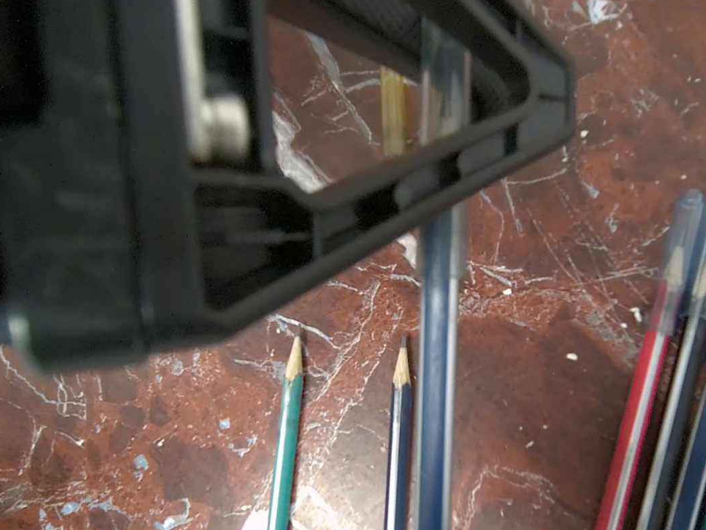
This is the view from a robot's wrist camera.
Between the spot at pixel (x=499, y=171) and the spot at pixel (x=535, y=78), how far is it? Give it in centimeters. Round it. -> 2
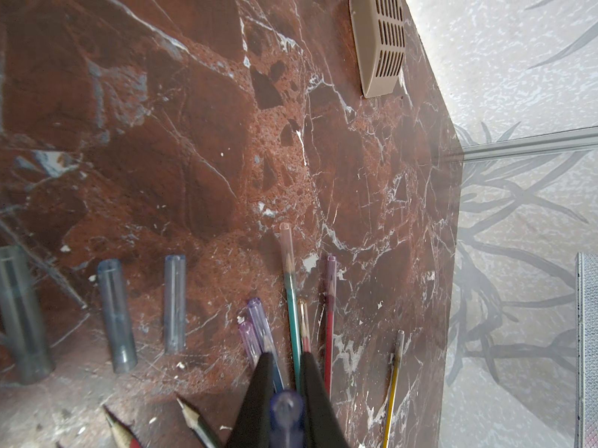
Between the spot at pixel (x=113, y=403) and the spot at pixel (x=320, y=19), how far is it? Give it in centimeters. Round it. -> 29
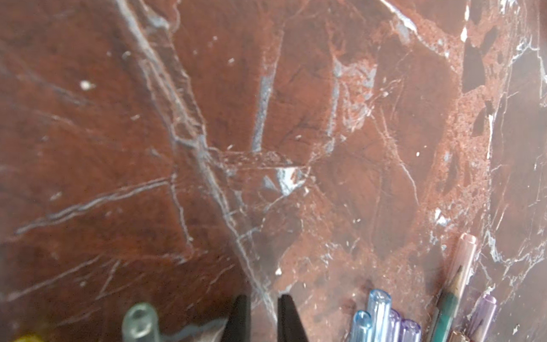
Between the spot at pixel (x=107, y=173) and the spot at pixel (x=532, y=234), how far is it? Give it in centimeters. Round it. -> 34
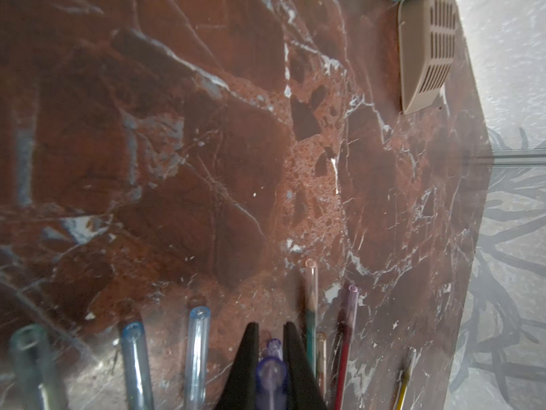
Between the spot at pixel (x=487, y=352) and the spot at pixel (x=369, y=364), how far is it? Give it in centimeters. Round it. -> 53
